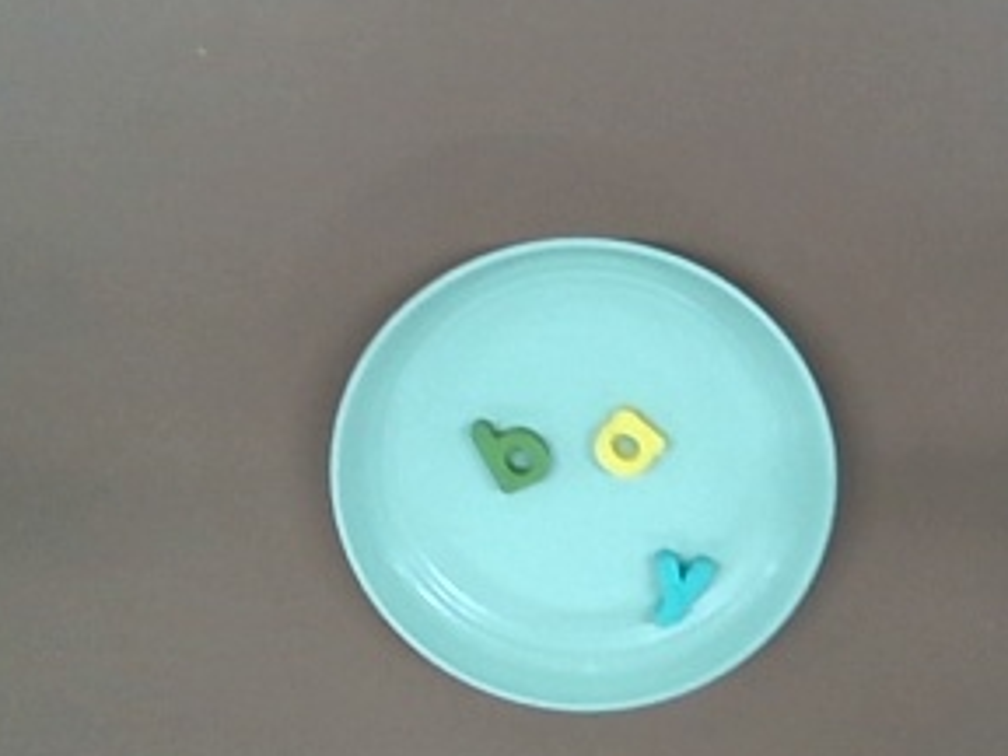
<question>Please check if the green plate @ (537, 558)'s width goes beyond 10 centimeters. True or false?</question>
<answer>true</answer>
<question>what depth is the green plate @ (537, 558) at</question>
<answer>56.4 centimeters</answer>
